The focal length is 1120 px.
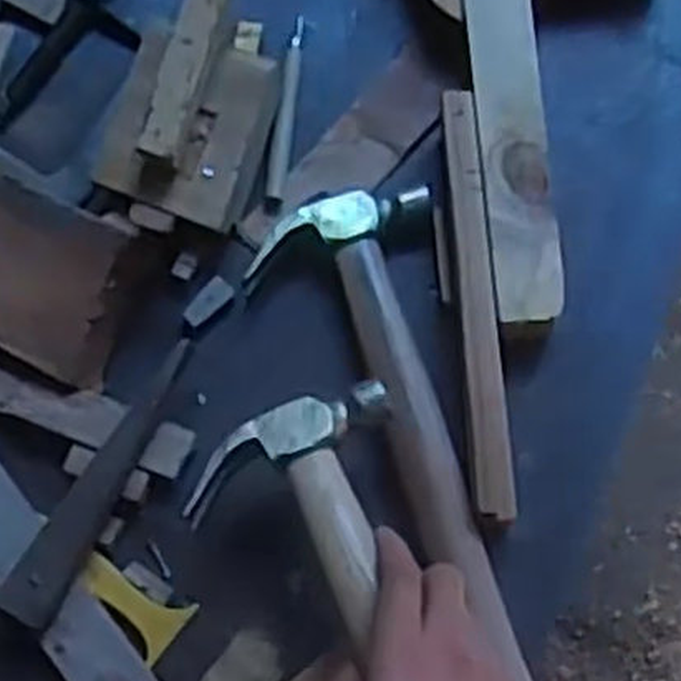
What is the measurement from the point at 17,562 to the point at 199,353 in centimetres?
16.1

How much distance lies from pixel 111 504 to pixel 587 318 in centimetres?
30.7

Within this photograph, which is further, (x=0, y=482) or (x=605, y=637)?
(x=605, y=637)

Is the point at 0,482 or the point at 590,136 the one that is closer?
the point at 0,482

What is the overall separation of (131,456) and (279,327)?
0.119 m

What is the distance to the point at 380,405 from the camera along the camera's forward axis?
0.600 metres

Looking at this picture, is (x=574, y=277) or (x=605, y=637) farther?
(x=605, y=637)

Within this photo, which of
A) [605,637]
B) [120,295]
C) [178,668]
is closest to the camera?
[178,668]

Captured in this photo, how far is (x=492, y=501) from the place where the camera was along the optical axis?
2.001ft

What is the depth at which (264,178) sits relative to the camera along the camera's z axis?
71.4 centimetres

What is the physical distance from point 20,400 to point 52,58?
0.751 feet

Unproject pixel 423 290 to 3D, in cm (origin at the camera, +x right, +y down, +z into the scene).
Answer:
(5.1, -2.9, 68.4)

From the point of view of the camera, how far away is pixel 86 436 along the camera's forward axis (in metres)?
0.648

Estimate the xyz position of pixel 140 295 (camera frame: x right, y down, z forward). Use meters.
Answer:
(-0.121, -0.026, 0.689)

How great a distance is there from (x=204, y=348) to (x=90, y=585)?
15.6 centimetres

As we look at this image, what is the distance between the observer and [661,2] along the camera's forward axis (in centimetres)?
75.5

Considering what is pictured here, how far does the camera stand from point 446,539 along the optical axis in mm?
615

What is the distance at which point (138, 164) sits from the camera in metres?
0.680

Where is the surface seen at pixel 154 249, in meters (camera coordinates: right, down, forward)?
(-0.112, -0.054, 0.690)

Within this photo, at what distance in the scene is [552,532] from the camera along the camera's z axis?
25.44 inches

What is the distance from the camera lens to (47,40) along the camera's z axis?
747mm

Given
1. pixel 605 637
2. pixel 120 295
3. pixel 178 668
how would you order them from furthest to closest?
pixel 605 637
pixel 120 295
pixel 178 668

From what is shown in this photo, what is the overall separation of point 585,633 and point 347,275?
2.820ft
